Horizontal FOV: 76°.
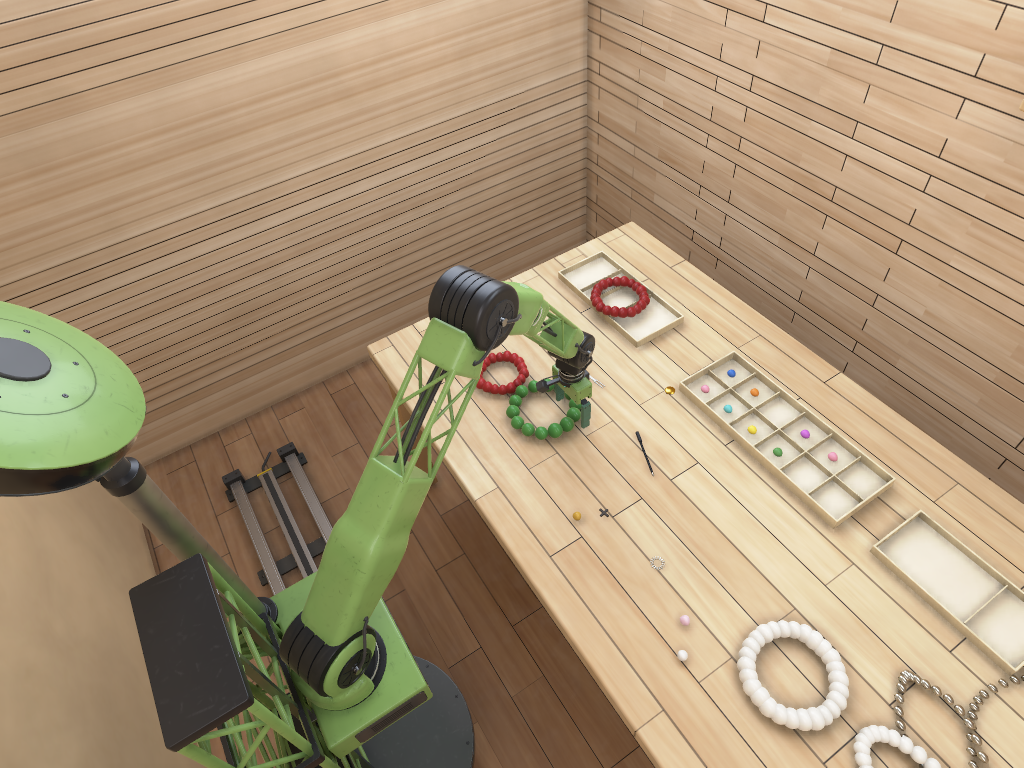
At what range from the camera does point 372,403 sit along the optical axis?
2.849 meters

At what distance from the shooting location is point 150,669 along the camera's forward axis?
3.200 feet

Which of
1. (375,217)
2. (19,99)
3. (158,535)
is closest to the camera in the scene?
(158,535)

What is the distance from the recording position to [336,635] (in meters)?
1.167

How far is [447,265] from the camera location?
9.634 feet

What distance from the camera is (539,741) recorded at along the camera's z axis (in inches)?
76.07

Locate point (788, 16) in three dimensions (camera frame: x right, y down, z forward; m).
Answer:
(0.763, -1.014, 1.819)

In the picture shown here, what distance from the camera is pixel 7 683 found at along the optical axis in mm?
1237

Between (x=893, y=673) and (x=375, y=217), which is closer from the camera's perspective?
(x=893, y=673)

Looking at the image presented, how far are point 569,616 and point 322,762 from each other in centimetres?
55.1

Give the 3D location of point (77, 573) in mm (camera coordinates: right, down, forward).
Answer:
(-1166, 508, 1768)

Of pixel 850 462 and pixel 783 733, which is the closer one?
pixel 783 733

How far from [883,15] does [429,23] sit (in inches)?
54.23

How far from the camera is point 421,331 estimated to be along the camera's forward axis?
80.51 inches

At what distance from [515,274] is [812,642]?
223.9 centimetres

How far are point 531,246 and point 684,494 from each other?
1.836 meters

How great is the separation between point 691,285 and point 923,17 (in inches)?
34.10

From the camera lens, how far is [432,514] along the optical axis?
8.081ft

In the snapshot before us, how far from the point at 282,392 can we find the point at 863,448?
225.0cm

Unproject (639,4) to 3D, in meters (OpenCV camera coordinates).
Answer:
(0.441, -1.313, 2.279)

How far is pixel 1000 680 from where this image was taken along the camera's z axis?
4.149 ft

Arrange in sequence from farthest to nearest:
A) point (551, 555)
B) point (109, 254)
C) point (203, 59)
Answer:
point (109, 254) > point (203, 59) > point (551, 555)

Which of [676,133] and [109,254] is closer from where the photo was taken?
[109,254]
